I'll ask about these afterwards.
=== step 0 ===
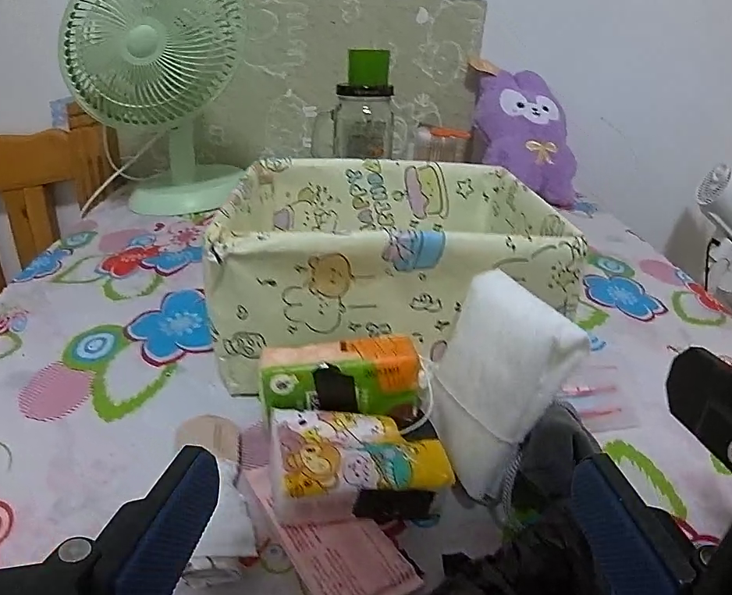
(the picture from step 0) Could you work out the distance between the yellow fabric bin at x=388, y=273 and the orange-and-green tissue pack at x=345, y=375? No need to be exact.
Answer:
2 in
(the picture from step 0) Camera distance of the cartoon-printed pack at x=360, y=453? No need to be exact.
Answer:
7 in
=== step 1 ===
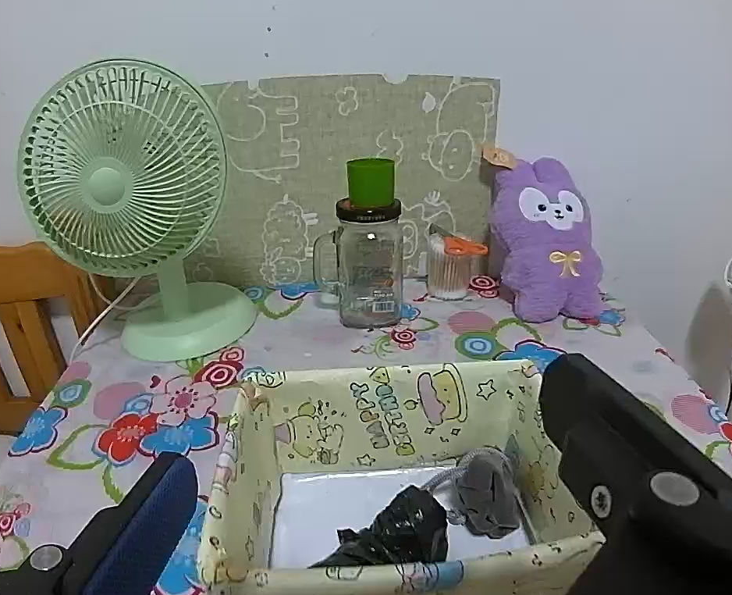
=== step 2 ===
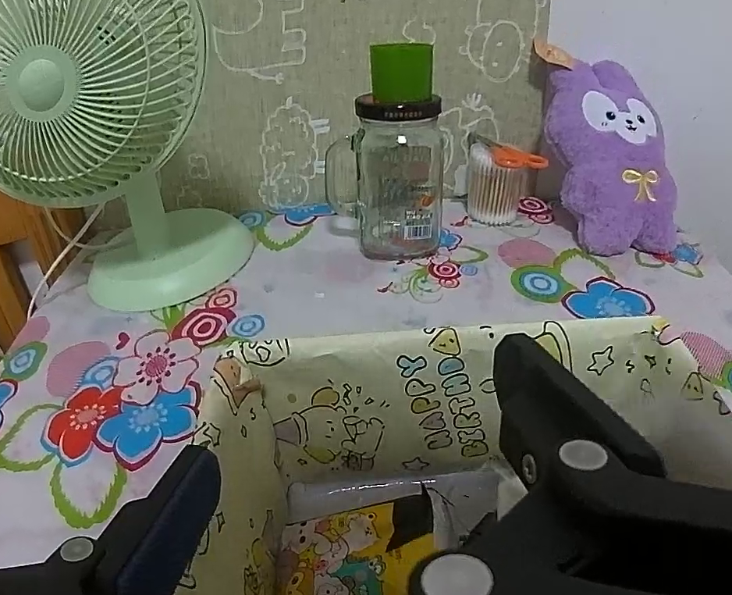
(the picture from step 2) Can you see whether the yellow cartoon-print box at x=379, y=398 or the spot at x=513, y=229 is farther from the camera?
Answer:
the spot at x=513, y=229
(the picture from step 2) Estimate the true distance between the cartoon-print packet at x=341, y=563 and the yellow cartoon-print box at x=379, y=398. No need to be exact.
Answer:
3 in
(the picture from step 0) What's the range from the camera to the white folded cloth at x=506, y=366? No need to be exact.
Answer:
7 in
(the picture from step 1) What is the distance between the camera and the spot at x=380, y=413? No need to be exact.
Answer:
12 in
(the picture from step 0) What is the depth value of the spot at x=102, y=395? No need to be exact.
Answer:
10 in
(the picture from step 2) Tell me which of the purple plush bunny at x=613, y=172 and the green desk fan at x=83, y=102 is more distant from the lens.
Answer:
the purple plush bunny
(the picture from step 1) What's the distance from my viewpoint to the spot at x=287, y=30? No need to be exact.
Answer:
21 in
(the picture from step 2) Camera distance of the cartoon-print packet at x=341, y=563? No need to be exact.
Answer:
6 in
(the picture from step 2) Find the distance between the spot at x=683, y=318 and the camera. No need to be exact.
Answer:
13 in
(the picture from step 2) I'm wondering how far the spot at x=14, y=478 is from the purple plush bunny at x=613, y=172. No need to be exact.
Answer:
21 in
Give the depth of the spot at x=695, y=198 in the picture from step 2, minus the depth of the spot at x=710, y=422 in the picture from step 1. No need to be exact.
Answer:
8 in
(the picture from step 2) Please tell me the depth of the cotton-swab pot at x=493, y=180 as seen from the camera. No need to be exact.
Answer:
18 in
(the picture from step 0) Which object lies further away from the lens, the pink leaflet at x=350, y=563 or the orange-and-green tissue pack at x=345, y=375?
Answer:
the orange-and-green tissue pack
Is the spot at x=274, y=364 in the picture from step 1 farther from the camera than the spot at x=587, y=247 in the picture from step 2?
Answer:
yes
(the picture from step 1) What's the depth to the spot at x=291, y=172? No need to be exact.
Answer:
24 in
